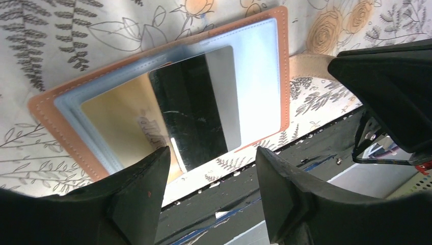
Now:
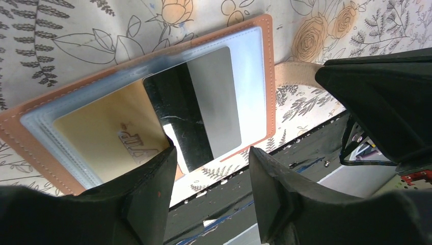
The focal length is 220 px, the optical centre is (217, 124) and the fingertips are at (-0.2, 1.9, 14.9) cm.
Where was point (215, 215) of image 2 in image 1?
[227, 207]
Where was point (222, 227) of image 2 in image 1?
[234, 219]
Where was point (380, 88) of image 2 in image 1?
[396, 78]
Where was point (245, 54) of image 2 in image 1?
[260, 46]
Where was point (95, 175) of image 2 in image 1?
[115, 159]
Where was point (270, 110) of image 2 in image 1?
[284, 102]
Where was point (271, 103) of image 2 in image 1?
[285, 95]
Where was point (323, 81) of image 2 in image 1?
[336, 72]
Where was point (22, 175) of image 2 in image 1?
[53, 155]
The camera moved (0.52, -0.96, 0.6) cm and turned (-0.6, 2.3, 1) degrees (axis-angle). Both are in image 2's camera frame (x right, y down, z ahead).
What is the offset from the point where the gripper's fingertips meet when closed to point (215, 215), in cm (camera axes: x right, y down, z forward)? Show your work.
Same point in image 1: (227, 207)
Lens distortion: small
With the camera's turn undone = (227, 207) rotated by (0.6, -2.3, -1) degrees = (220, 204)
Parallax in y = 204 − 215 = -11 px
Pixels from centre = 204 − 124 = 80 px
Depth = (focal length × move down − pixels from centre × move ahead) ÷ parallax = (220 × (-0.96) − 80 × 0.6) ÷ (-11) = (-211.2 − 48) ÷ (-11) = -259.2 ÷ (-11) = 23.6 cm
Right of the camera = (x − centre x) × depth ÷ focal length = (215 − 217) × 23.6 ÷ 220 = -0.2 cm
Down from the camera = (y − centre y) × depth ÷ focal length = (215 − 124) × 23.6 ÷ 220 = 9.8 cm
From the fingertips = (right, down, depth) − fingertips = (-0.2, 9.8, 23.6) − (-0.2, 1.9, 14.9) = (0.0, 7.9, 8.7) cm
If I closed now, would that point be between the fingertips? no
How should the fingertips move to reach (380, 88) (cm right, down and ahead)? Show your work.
Same point in image 1: (396, 78)
Lens distortion: small
With the camera's turn undone = (396, 78) rotated by (0.6, -2.3, -1) degrees = (381, 74)
Parallax in y = 74 − 88 = -14 px
Pixels from centre = 74 − 124 = -50 px
Depth = (focal length × move down − pixels from centre × move ahead) ÷ parallax = (220 × (-0.96) − (-50) × 0.6) ÷ (-14) = (-211.2 − (-30)) ÷ (-14) = -181.2 ÷ (-14) = 12.9 cm
Right of the camera ≈ 9.7 cm
Down from the camera ≈ -2.2 cm
From the fingertips = (right, down, depth) − fingertips = (9.7, -2.2, 12.9) − (-0.2, 1.9, 14.9) = (9.9, -4.1, -2.0) cm
If I closed now, would that point be between the fingertips? no
